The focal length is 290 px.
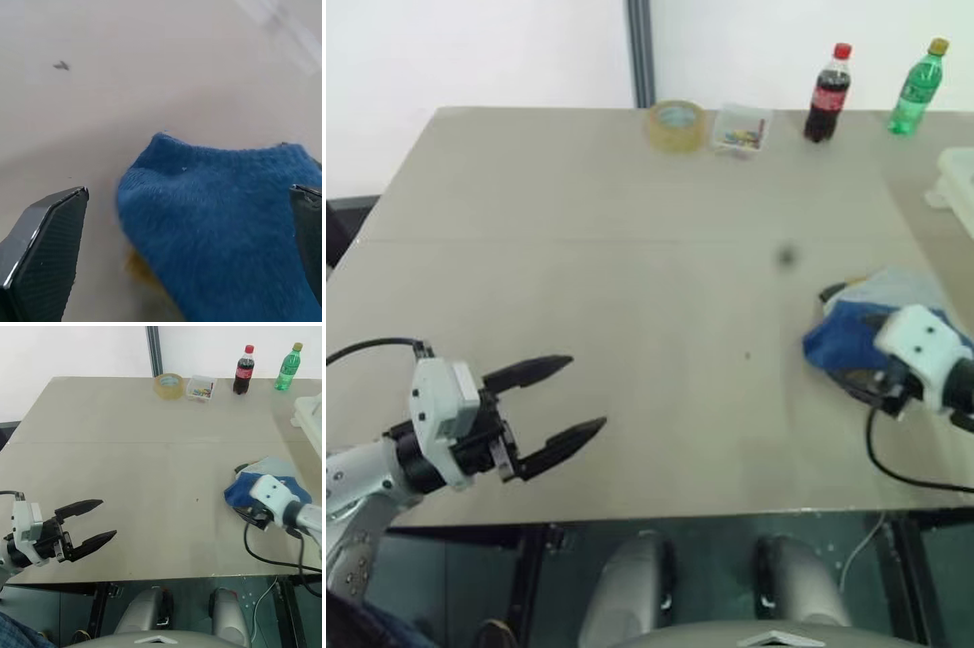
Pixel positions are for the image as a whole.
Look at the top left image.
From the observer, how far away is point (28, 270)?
6.1cm

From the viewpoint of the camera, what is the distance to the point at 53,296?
7.1 cm

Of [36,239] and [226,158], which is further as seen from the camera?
[226,158]

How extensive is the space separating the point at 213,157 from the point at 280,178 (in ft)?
0.10

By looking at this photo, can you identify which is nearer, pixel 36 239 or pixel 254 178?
pixel 36 239

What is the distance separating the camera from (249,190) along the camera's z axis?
12.7cm

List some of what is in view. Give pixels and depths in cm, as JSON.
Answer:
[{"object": "royal blue sock", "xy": [223, 225], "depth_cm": 11.7}]

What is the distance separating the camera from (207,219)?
0.386ft

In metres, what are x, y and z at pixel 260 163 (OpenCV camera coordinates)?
(0.046, 0.001, 0.133)

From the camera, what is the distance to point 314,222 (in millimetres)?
84

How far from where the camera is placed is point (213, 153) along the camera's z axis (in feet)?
0.45

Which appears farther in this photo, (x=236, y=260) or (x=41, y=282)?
(x=236, y=260)

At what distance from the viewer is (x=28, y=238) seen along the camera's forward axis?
6.6cm

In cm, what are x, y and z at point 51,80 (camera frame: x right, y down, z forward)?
(-6.3, -4.7, 16.8)

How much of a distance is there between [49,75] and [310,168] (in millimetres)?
151

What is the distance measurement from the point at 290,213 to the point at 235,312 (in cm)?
4.6

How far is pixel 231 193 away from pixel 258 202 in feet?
0.04

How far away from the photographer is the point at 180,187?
0.409ft
